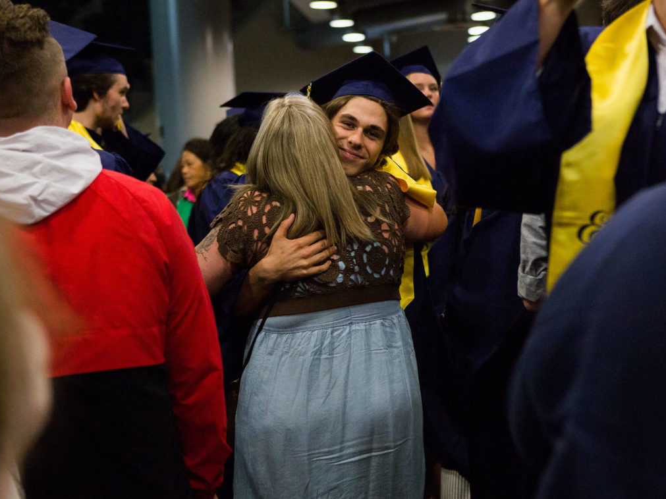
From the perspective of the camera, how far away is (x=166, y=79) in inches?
268

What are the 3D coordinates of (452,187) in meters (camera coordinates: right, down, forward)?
(0.21, -0.11, 1.16)

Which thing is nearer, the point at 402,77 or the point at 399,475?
the point at 399,475

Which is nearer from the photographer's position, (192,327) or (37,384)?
(37,384)

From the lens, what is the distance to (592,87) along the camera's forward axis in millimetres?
1084

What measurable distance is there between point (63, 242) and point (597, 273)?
1.11 m

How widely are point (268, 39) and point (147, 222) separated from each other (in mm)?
10061

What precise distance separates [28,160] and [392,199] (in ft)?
3.46

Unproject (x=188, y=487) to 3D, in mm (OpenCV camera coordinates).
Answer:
(-342, 565, 1550)

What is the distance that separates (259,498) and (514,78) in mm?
1321

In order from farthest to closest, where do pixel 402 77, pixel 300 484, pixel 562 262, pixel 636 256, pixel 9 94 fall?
pixel 402 77 > pixel 300 484 > pixel 9 94 > pixel 562 262 > pixel 636 256

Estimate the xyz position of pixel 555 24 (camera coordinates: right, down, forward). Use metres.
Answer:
(0.36, -0.36, 1.05)

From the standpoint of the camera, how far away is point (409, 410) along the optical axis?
1.88 meters

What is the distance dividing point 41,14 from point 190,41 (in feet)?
18.5

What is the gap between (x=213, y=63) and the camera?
277 inches

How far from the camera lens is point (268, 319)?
1.87 metres

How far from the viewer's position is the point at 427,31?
11143 millimetres

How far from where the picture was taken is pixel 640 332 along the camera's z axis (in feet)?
1.71

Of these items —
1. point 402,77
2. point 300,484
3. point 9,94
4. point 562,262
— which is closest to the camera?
point 562,262

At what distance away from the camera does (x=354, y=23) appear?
899 centimetres

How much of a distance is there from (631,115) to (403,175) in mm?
1467

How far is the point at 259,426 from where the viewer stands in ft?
5.85

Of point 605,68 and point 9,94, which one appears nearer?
point 605,68
